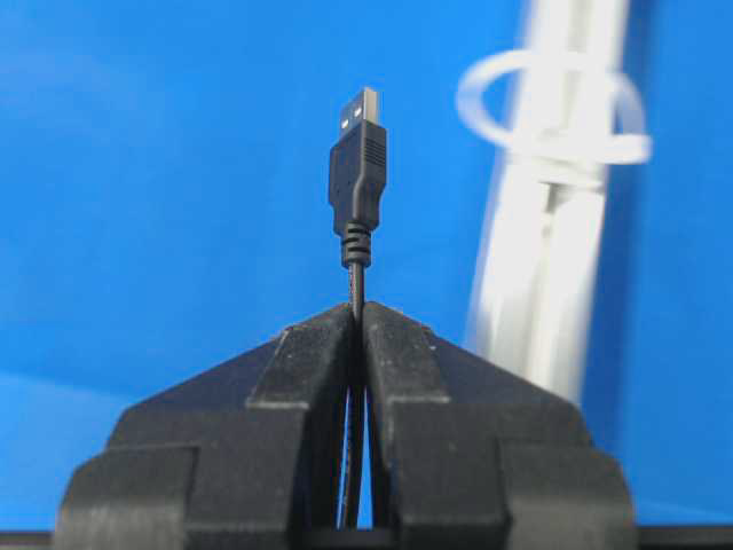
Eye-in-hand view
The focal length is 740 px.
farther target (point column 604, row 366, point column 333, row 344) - point column 604, row 366
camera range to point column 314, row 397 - 98 millimeters
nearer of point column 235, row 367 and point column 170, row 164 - point column 235, row 367
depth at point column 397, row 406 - 95 millimeters
